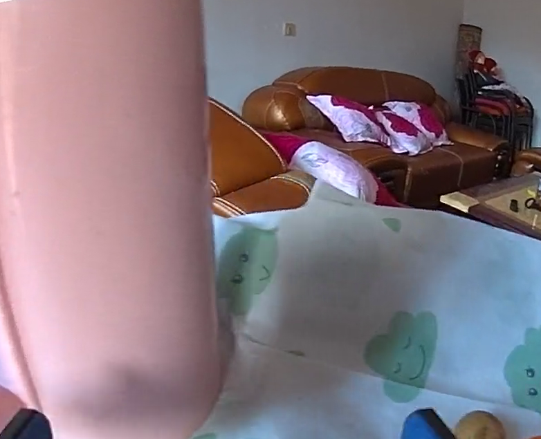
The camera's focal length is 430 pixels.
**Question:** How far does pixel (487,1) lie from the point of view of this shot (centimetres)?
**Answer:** Maybe 367.7 centimetres.

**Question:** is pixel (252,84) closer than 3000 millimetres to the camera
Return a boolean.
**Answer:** True

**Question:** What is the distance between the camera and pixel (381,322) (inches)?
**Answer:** Somewhere near 10.0 inches.

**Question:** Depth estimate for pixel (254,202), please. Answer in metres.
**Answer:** The camera is 0.996 metres from pixel (254,202).

